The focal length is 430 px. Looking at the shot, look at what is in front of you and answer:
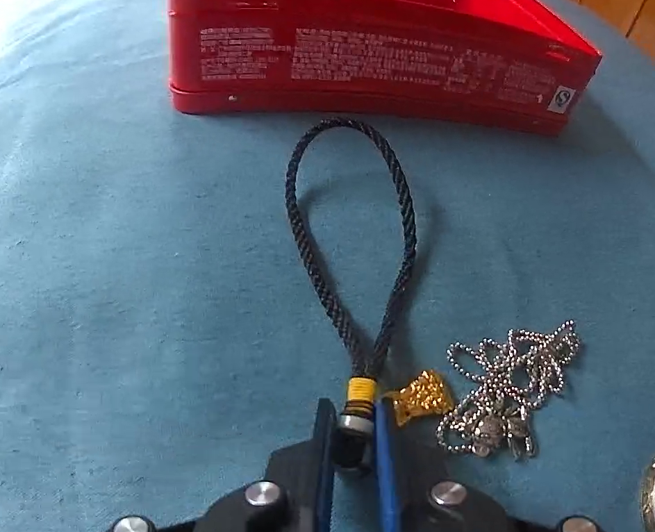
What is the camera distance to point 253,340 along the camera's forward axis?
13.5 cm

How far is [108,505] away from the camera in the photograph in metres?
0.097

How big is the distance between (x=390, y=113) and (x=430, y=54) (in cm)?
4.1

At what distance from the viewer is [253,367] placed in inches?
5.09

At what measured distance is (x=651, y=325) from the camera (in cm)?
16.6

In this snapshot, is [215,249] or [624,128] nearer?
[215,249]

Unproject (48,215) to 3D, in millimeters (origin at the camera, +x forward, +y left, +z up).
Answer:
(152, 118, 24)

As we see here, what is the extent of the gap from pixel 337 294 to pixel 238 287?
3.4 centimetres

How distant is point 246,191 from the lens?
17.3 cm

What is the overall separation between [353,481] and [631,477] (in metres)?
0.113

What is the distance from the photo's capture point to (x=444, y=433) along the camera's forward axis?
124mm

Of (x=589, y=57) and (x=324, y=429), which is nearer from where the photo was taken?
(x=324, y=429)

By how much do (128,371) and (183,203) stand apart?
0.236ft

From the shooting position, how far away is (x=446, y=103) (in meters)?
0.221

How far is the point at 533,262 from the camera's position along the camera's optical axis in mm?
174

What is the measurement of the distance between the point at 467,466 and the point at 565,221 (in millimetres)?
142

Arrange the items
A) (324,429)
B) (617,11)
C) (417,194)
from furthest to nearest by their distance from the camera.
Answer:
(617,11) → (417,194) → (324,429)

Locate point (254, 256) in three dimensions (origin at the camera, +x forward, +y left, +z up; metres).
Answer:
(0.154, 0.026, 0.004)

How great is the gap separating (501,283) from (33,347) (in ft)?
0.587

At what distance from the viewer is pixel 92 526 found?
9.2cm

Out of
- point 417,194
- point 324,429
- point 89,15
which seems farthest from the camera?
point 89,15

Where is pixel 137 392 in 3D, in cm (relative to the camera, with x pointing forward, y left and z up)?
(11.8, 5.9, -3.7)

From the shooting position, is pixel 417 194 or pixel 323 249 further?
pixel 417 194
